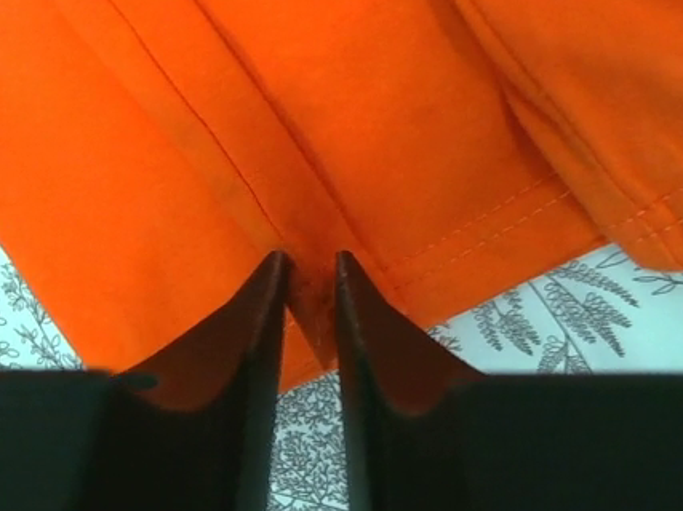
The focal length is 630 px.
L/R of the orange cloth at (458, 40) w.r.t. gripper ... Right.
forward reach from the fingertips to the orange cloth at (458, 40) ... 1.4 in.
